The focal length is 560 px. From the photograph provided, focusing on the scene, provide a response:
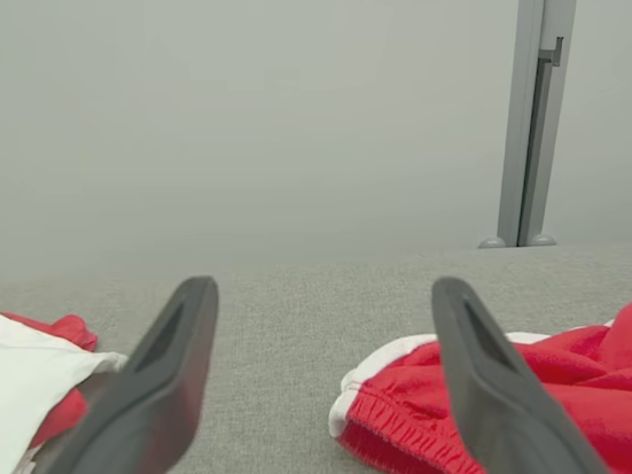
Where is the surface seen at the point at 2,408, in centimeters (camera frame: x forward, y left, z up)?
(27.1, 15.1, -8.3)

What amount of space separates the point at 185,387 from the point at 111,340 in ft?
1.026

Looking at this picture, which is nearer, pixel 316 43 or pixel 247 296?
pixel 247 296

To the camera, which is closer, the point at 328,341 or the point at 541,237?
the point at 328,341

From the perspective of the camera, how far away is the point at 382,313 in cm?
37.2

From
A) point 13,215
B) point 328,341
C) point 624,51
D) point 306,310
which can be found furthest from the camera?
point 13,215

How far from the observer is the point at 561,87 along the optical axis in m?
0.687

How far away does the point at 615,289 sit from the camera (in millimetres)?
382

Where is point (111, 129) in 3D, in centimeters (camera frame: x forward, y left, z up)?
(71.2, 25.3, 13.2)

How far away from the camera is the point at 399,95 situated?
0.692 metres

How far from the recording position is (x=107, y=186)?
0.743 metres

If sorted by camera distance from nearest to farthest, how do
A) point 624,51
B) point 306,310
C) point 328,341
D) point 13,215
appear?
point 328,341, point 306,310, point 624,51, point 13,215

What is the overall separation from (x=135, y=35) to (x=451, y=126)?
0.393m

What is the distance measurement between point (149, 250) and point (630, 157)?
65.3 cm

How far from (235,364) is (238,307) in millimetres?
71

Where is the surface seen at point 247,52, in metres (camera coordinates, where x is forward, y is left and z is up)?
(0.674, 0.081, 0.216)

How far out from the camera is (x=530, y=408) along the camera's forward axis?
0.073 m

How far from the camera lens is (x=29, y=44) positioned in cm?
67.3

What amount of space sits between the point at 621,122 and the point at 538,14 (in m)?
0.177

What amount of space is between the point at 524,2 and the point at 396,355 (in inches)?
21.34

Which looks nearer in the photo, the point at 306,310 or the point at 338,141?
the point at 306,310

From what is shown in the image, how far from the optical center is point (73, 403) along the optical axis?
27.4 cm

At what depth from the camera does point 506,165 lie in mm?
728
